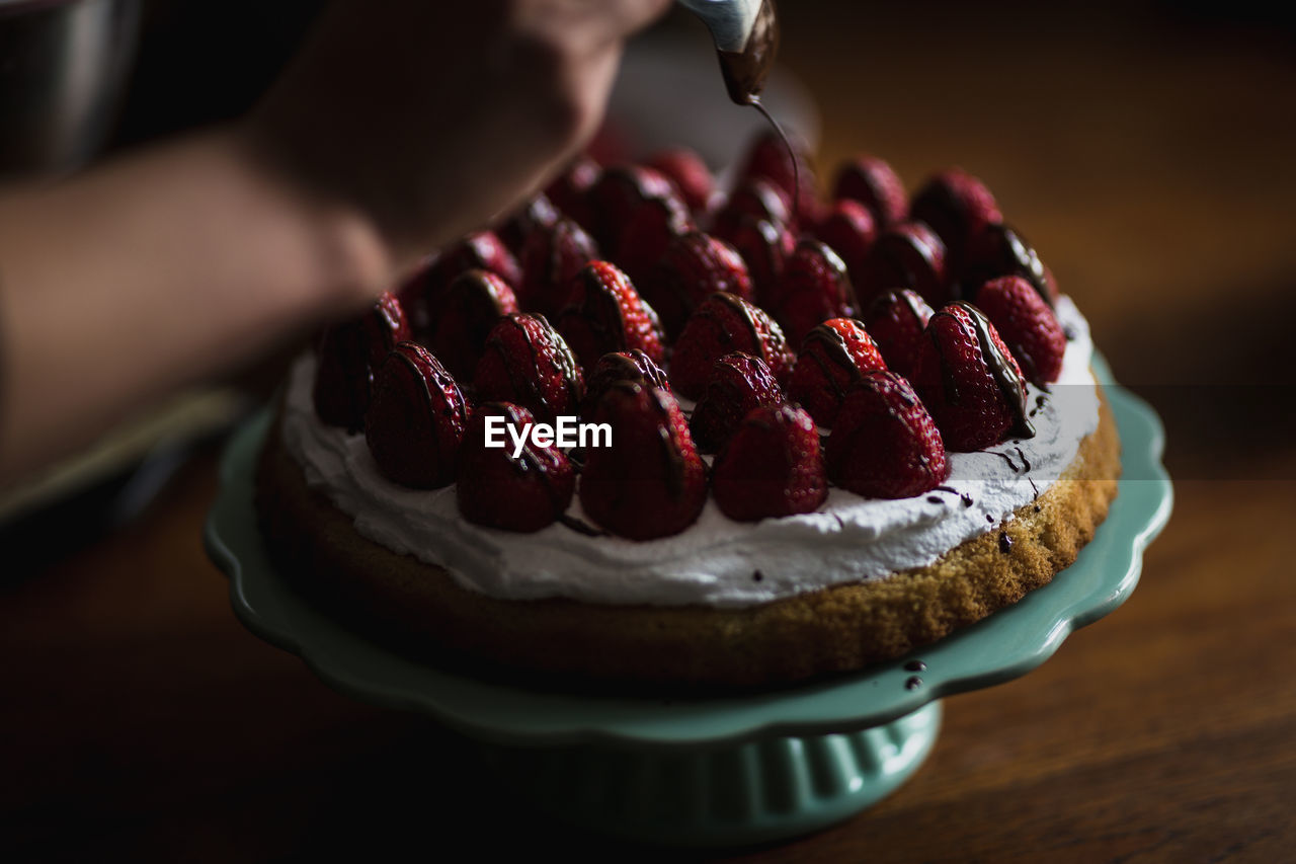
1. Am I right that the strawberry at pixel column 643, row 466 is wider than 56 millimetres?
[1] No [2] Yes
[1] No
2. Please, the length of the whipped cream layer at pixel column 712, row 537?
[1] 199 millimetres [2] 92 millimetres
[1] 199 millimetres
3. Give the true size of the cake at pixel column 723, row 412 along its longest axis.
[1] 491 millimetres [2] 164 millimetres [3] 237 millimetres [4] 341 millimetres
[3] 237 millimetres
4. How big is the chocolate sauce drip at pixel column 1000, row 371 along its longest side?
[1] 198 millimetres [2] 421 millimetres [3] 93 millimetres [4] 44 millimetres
[4] 44 millimetres
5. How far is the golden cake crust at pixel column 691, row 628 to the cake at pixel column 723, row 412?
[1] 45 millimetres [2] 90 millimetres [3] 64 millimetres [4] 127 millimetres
[3] 64 millimetres
